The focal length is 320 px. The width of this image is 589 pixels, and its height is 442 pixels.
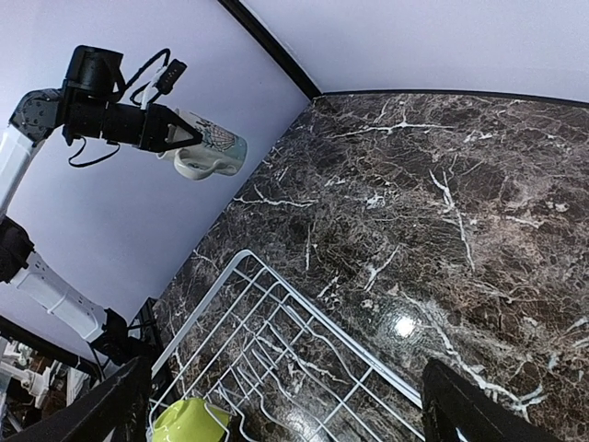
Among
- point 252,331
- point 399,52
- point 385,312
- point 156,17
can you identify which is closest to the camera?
point 385,312

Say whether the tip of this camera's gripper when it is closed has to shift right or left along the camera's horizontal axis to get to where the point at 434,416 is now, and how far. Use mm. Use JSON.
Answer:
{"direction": "right", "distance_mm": 48}

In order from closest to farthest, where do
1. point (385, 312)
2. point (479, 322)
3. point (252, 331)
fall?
1. point (479, 322)
2. point (385, 312)
3. point (252, 331)

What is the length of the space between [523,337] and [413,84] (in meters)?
0.497

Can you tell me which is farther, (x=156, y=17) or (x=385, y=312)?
(x=156, y=17)

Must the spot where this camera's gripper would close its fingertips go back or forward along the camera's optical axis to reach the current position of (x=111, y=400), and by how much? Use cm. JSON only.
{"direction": "back", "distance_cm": 2.7}

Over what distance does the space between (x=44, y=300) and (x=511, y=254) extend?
69.8 cm

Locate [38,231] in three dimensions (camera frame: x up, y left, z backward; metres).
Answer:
(-0.023, 0.584, -0.585)

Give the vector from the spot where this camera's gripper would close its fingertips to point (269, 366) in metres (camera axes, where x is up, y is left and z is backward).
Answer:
(-0.146, 0.023, -0.310)

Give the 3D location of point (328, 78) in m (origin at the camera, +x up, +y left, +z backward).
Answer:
(0.364, -0.107, -0.744)

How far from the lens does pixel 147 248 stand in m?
0.740

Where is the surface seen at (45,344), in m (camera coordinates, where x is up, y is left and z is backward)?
(-0.332, 0.649, -0.635)

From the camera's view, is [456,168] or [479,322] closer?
[479,322]

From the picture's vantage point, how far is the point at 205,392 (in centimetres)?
44.8

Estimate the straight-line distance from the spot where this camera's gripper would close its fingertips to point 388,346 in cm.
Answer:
25.9

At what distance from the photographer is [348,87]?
0.716 m

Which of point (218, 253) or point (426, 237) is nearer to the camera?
point (426, 237)

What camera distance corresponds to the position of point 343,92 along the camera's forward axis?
70.6cm

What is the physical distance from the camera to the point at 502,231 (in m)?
0.292

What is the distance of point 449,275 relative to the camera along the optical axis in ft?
1.022

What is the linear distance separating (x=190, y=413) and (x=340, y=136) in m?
0.539

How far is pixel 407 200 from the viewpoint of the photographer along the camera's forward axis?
1.344 ft

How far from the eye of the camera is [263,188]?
0.690m

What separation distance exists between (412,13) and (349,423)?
57.6 centimetres

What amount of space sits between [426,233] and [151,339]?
0.601 meters

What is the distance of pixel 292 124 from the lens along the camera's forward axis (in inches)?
31.05

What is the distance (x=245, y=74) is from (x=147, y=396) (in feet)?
2.590
